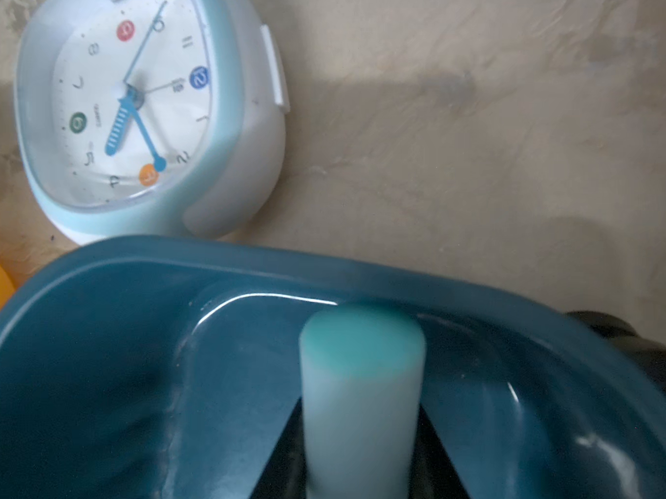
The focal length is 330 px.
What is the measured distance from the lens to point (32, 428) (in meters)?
0.10

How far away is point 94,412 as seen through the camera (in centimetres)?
11.5

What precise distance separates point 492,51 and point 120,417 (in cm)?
18.8

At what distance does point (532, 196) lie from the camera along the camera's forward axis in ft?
0.39

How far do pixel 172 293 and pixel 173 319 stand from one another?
0.054 feet

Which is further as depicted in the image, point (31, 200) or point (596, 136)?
point (31, 200)

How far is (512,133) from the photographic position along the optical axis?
0.12 meters

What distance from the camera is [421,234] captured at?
128 millimetres

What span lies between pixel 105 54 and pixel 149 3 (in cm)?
2.5

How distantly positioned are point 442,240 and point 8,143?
218 millimetres

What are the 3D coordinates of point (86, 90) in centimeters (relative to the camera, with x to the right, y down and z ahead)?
(-9.4, -5.7, 13.1)

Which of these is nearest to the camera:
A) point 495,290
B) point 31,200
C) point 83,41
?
point 495,290

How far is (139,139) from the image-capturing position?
0.12 metres

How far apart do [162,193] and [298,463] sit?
0.09 metres

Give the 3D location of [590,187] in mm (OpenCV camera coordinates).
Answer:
(95, -21, 114)

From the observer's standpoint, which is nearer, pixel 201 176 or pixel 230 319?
pixel 201 176

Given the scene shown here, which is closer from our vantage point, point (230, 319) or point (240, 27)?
point (240, 27)

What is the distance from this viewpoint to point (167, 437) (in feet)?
0.46

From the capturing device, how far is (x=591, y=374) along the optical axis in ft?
0.19

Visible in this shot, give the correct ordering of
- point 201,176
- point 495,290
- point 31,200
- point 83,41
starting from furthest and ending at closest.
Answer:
1. point 31,200
2. point 83,41
3. point 201,176
4. point 495,290

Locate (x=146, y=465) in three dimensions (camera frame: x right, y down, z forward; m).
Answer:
(-0.073, 0.079, 0.138)

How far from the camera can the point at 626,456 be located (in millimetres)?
65
